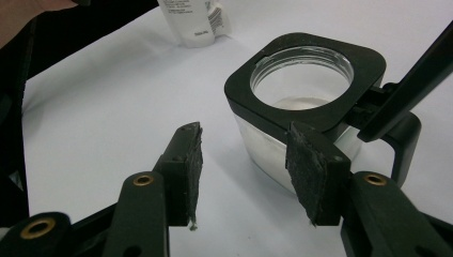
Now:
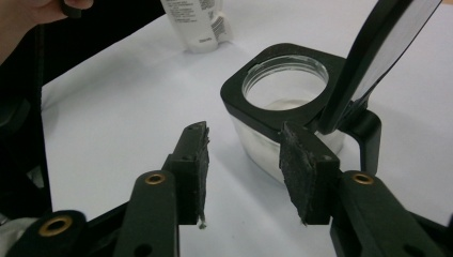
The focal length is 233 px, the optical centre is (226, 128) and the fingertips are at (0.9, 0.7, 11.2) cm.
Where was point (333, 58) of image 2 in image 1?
[357, 48]
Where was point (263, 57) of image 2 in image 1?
[273, 48]
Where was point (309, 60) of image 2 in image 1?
[327, 52]
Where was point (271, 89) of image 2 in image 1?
[280, 85]
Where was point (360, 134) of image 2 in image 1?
[396, 138]
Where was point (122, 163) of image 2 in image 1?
[111, 164]
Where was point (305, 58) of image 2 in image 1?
[321, 49]
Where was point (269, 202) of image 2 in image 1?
[273, 208]
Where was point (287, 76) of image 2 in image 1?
[299, 71]
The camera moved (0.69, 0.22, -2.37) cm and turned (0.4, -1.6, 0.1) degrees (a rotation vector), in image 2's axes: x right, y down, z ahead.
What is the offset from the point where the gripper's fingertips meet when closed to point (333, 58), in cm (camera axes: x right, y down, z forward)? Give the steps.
Match in image 1: (357, 48)
Lens distortion: small
Corrected for the turn = (357, 48) rotated by (-0.4, 1.6, -0.1) degrees = (365, 48)
Parallax in x = 365 - 333 = 32 px
Pixels from centre = 365 - 226 = 139 px
Depth = (focal length * move right - pixels from centre * move ahead) / parallax = (233 * 0.69 - 139 * (-2.37)) / 32 = (160.77 - (-329.43)) / 32 = 490.2 / 32 = 15.3 cm
Right of the camera = (x - centre x) * depth / focal length = (333 - 226) * 15.3 / 233 = 7.0 cm
Down from the camera = (y - centre y) * depth / focal length = (58 - 128) * 15.3 / 233 = -4.6 cm
Offset = (right, down, depth) - fingertips = (7.0, -4.6, 15.3) - (0.9, 0.7, 11.2) = (6.1, -5.3, 4.1) cm
Is that point where the fingertips would close? no
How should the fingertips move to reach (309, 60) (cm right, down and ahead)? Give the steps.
Match in image 1: (327, 52)
Lens distortion: small
Corrected for the turn = (327, 52) rotated by (-0.4, 1.6, -0.1) degrees = (334, 53)
Parallax in x = 334 - 309 = 25 px
Pixels from centre = 334 - 226 = 108 px
Depth = (focal length * move right - pixels from centre * move ahead) / parallax = (233 * 0.69 - 108 * (-2.37)) / 25 = (160.77 - (-255.96)) / 25 = 416.73 / 25 = 16.7 cm
Right of the camera = (x - centre x) * depth / focal length = (309 - 226) * 16.7 / 233 = 5.9 cm
Down from the camera = (y - centre y) * depth / focal length = (60 - 128) * 16.7 / 233 = -4.9 cm
Offset = (right, down, depth) - fingertips = (5.9, -4.9, 16.7) - (0.9, 0.7, 11.2) = (5.0, -5.6, 5.5) cm
Is that point where the fingertips would close? no
